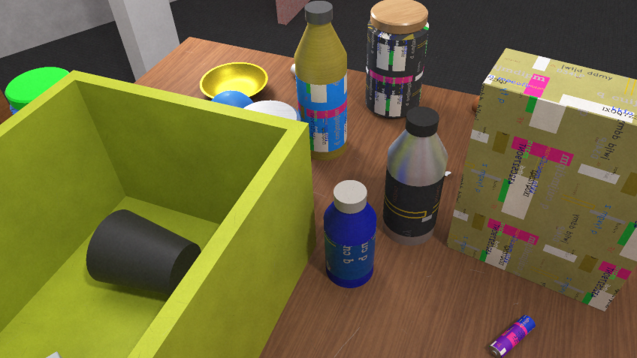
The estimated distance from the spot at pixel (x=427, y=318) to the bowl at (x=234, y=79) is 0.48 m.
The bottle at (x=414, y=179) sits 0.48 m from the camera.
Along the depth axis, the bowl at (x=234, y=79) lies beyond the jar at (x=395, y=56) by 0.15 m.
The z-distance from the camera to the spot at pixel (x=130, y=348) is 0.48 m.
